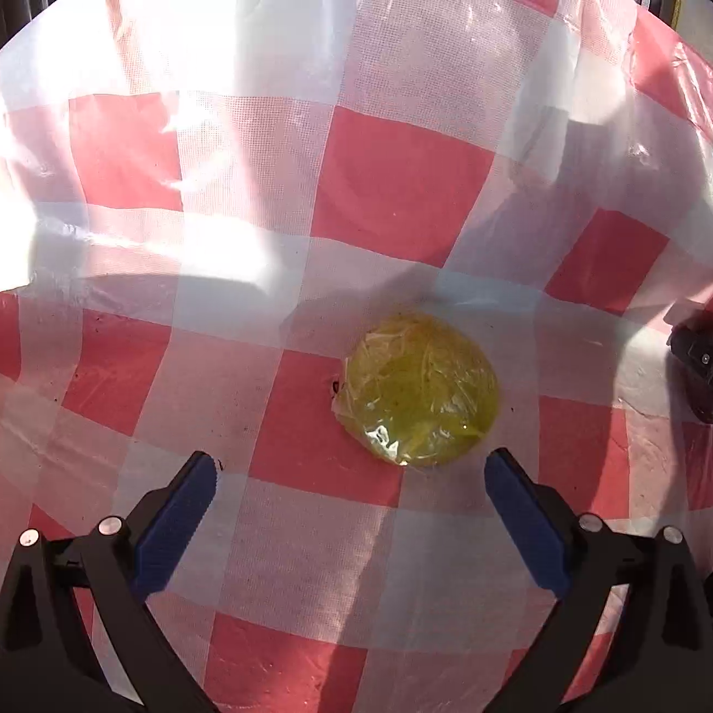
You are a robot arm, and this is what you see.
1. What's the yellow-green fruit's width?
approximately 5.4 cm
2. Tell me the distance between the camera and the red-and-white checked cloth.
approximately 11.4 cm
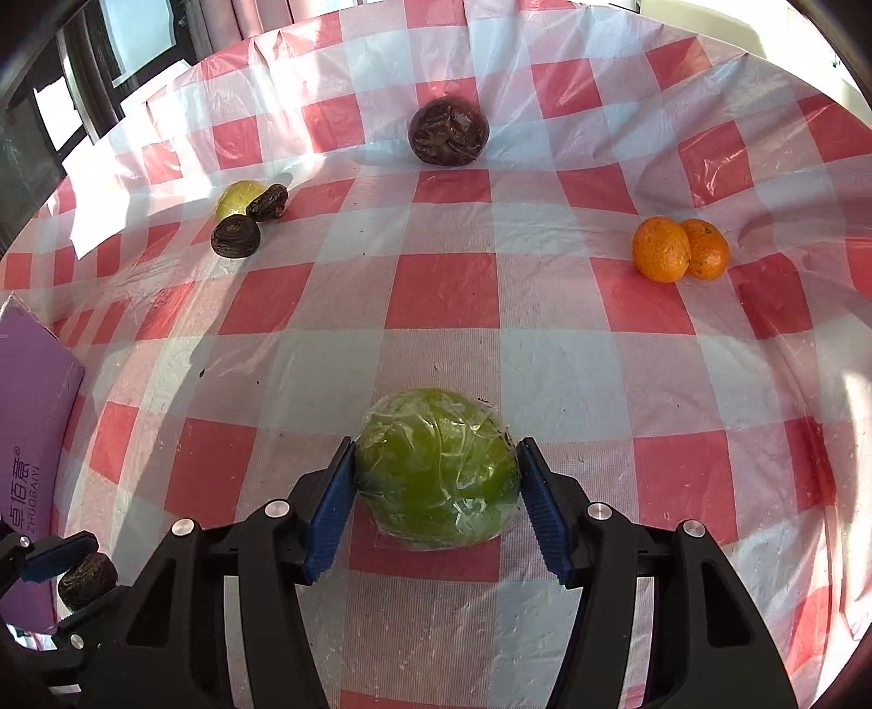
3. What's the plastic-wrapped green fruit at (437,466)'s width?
approximately 5.0 cm
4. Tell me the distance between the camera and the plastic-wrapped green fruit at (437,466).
approximately 9.1 cm
